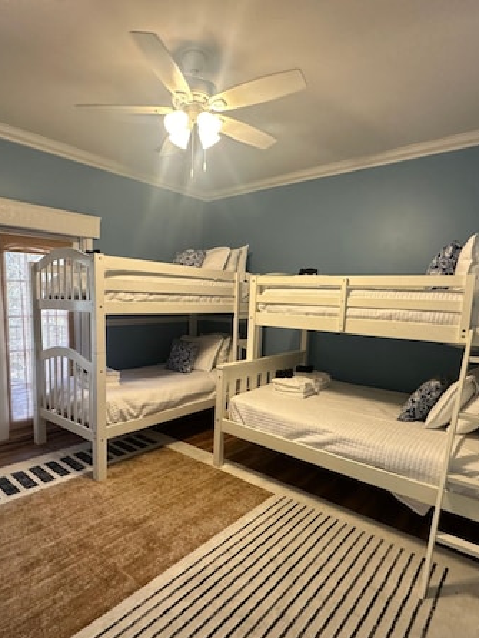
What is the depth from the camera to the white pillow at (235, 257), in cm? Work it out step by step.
Edges: (244, 244), (244, 272)
True size across the view: about 29.9 cm
Size in pixels = 272 - 244 = 28 px
Focal length: about 360 px
Depth = focal length * true size / size in pixels = 360 * 29.9 / 28 = 384.4 cm
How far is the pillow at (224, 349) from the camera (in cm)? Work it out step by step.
Edges: (230, 336), (220, 364)
True size across the view: about 32.7 cm
Size in pixels = sqrt((230 - 220)^2 + (364 - 336)^2) = 30 px
Depth = focal length * true size / size in pixels = 360 * 32.7 / 30 = 392.4 cm
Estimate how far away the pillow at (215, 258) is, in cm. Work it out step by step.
Edges: (200, 266), (230, 248)
True size across the view: about 37.4 cm
Size in pixels = sqrt((230 - 200)^2 + (266 - 248)^2) = 35 px
Depth = focal length * true size / size in pixels = 360 * 37.4 / 35 = 384.7 cm
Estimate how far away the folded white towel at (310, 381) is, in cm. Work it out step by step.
Edges: (293, 379), (331, 379)
True size across the view: about 33.7 cm
Size in pixels = 331 - 293 = 38 px
Depth = focal length * true size / size in pixels = 360 * 33.7 / 38 = 319.3 cm
